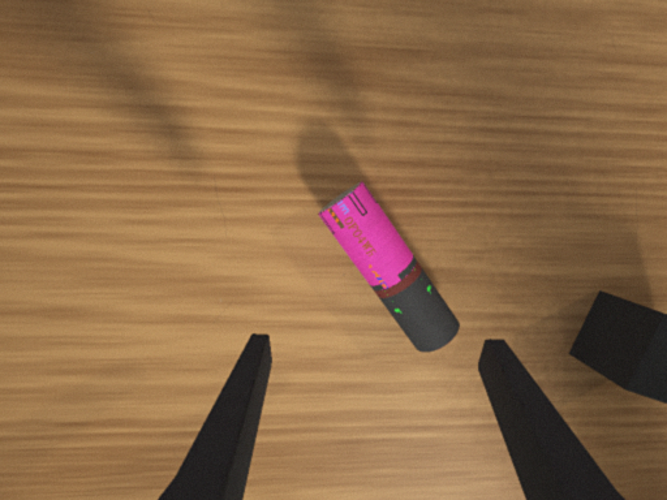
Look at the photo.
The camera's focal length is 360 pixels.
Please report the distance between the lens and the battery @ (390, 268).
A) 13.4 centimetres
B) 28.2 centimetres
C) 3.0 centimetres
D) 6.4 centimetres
A
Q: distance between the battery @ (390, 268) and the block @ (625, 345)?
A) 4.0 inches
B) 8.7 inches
A
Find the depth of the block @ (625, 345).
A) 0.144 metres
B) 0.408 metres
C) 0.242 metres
A
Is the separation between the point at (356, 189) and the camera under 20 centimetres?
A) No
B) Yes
B
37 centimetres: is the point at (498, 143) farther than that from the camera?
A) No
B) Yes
A
